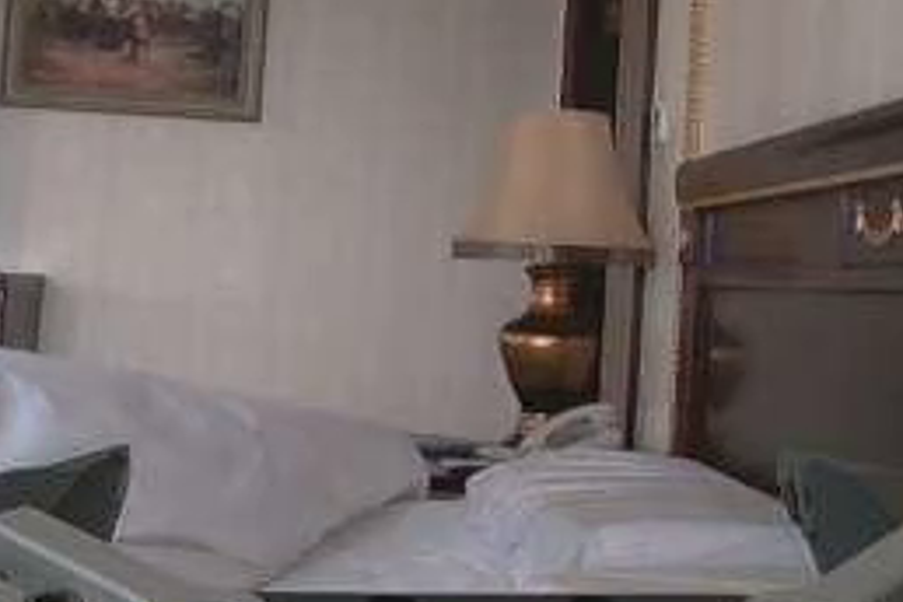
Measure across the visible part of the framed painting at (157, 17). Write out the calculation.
Actual span ≈ 76.6 cm
Edges: (9, 8), (264, 25)
Apparent span = sqrt((264 - 9)^2 + (25 - 8)^2) = 256 px
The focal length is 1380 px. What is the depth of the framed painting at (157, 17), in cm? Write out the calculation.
Distance = focal length * actual span / apparent span = 1380 * 76.6 / 256 = 412.9 cm
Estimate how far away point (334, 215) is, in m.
4.124
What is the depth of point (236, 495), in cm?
147.5
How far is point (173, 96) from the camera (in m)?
4.125
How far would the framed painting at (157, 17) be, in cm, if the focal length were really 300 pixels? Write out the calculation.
Distance = focal length * actual span / apparent span = 300 * 76.6 / 256 = 89.8 cm
